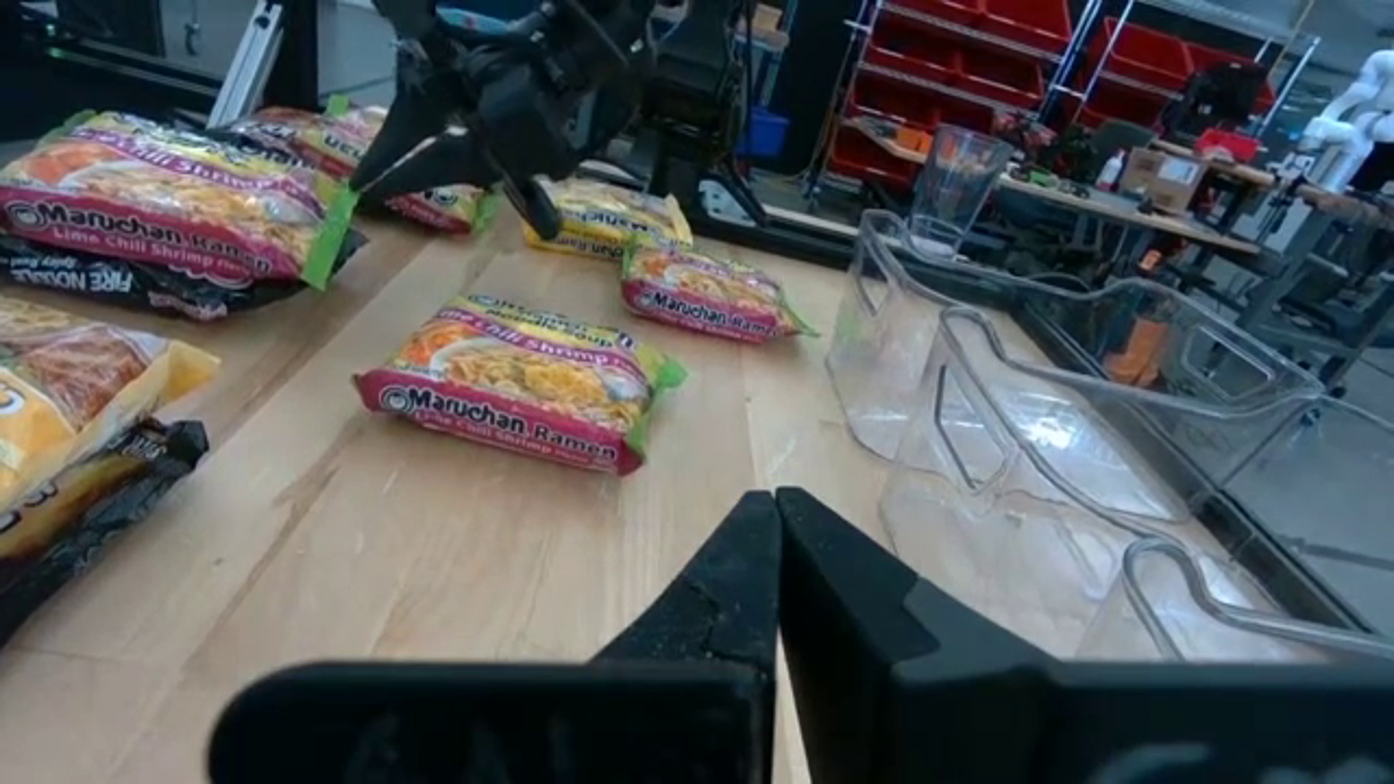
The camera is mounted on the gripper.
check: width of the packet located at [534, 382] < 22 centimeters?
Yes.
